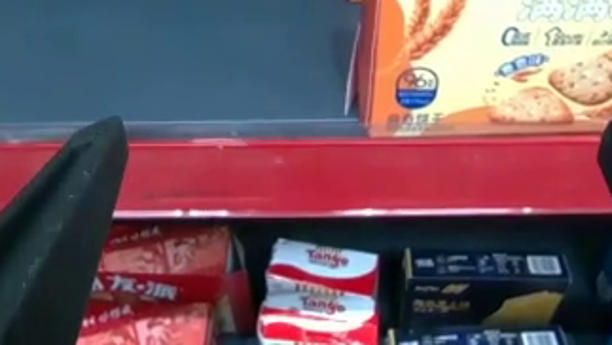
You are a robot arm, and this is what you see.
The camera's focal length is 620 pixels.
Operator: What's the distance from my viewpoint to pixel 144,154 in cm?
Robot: 31.9 cm
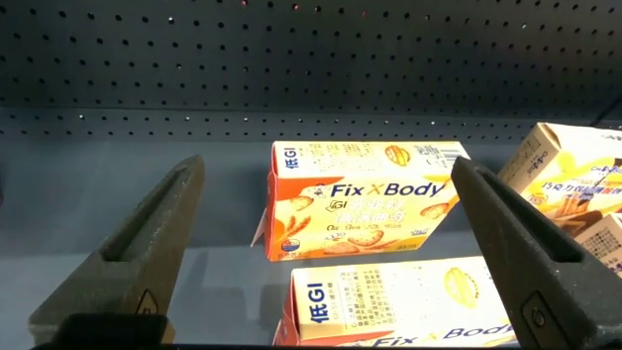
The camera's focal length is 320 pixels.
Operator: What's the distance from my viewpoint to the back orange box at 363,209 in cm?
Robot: 27.5 cm
